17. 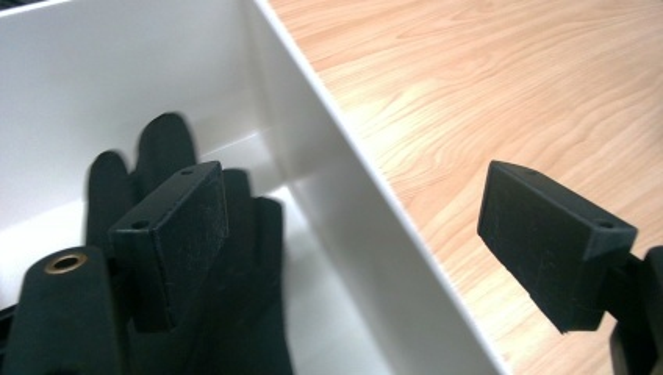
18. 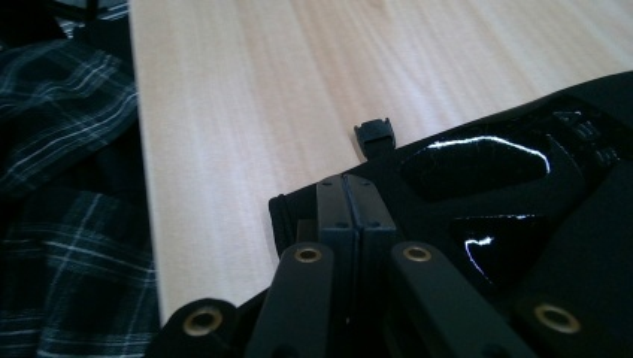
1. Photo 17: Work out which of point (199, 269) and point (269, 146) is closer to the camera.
point (199, 269)
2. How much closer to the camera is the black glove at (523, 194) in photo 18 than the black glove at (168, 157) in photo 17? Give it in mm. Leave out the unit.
137
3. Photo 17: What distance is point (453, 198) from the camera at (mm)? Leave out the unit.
291
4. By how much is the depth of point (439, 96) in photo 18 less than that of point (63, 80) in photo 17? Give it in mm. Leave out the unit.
49
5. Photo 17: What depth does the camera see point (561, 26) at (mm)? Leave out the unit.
415
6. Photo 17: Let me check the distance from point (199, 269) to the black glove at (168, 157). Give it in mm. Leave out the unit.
172
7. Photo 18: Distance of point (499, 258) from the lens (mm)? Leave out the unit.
90
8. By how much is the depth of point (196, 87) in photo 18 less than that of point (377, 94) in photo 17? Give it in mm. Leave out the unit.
188
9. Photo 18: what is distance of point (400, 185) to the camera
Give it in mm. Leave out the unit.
101
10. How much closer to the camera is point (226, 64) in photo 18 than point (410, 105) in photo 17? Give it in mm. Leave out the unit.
184
